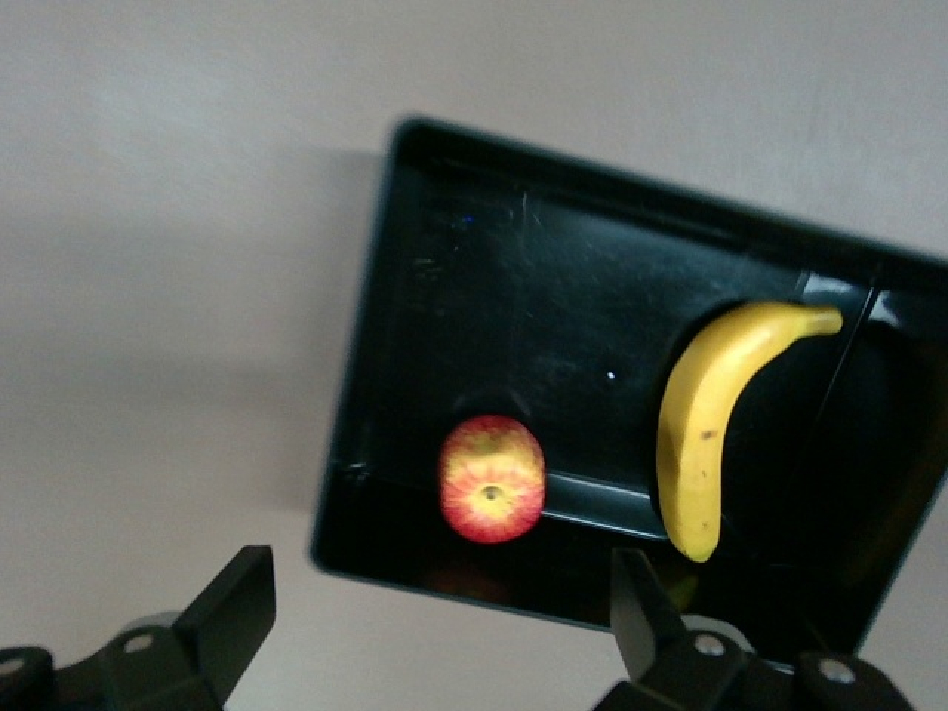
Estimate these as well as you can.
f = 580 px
How much jaw opening does the small red-and-yellow apple at 492,473 require, in meters? Roughly is fine.
Answer:
It measures about 0.06m.
